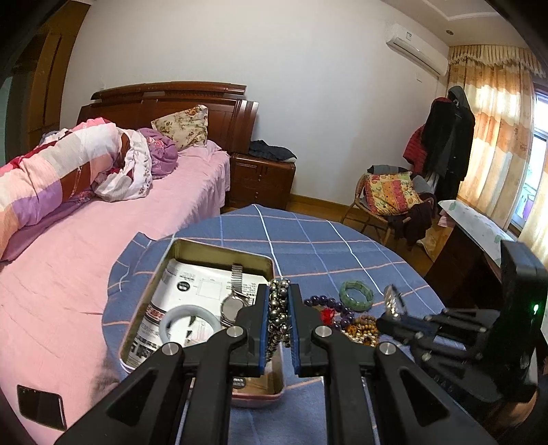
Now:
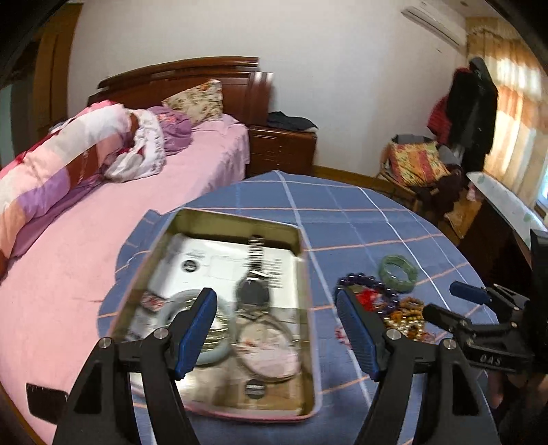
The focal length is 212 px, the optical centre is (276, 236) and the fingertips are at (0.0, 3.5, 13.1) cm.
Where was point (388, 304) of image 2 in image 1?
[345, 320]
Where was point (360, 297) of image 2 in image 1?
[321, 314]
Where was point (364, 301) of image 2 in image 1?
[324, 317]
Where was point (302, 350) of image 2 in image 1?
[273, 353]
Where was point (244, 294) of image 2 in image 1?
[227, 309]
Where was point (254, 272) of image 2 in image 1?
[236, 293]
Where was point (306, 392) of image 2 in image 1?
[277, 385]
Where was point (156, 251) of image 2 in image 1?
[158, 273]
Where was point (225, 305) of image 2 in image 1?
[212, 317]
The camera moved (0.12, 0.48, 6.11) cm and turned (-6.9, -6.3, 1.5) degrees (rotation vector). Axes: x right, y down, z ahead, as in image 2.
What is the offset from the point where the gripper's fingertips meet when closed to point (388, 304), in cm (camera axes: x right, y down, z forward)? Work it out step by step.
Same point in image 1: (345, 320)
Lens distortion: too large to triangulate
Depth ≈ 19.6 cm
Right of the camera ≈ 12.1 cm
Down from the camera ≈ 7.3 cm
Offset = (right, down, depth) - fingertips = (12.1, 7.3, 19.6) - (0.0, 3.5, 13.1) = (12.1, 3.8, 6.5) cm
Is that point where the fingertips would close? no
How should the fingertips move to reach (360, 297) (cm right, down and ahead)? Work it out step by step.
Same point in image 1: (321, 314)
Lens distortion: too large to triangulate
Depth ≈ 21.6 cm
Right of the camera ≈ 9.3 cm
Down from the camera ≈ 6.8 cm
Offset = (right, down, depth) - fingertips = (9.3, 6.8, 21.6) - (0.0, 3.5, 13.1) = (9.3, 3.3, 8.5) cm
Is that point where the fingertips would close? no
